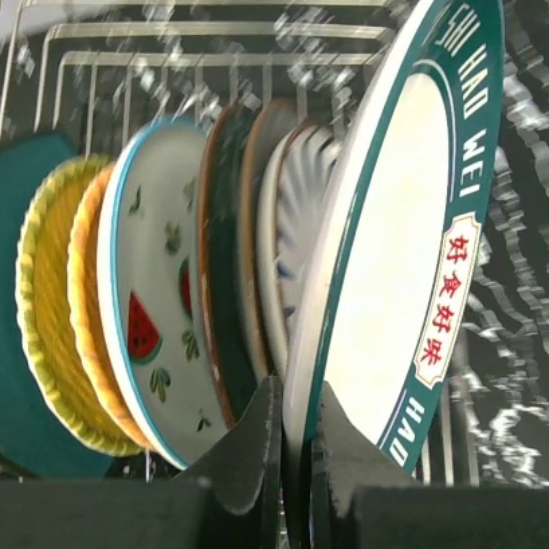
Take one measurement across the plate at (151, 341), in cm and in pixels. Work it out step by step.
Real size: about 15.9 cm
Edges: (145, 127), (168, 459)
Size in the image = sqrt((168 - 145)^2 + (459 - 127)^2) = 333 px
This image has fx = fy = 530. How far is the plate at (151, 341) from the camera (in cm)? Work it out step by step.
Depth = focal length * real size / size in the image = 530 * 15.9 / 333 = 25.3 cm
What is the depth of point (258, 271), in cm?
22.5
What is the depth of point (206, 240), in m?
0.209
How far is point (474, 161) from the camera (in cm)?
23.3
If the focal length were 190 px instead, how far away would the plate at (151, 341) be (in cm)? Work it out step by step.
Depth = focal length * real size / size in the image = 190 * 15.9 / 333 = 9.1 cm
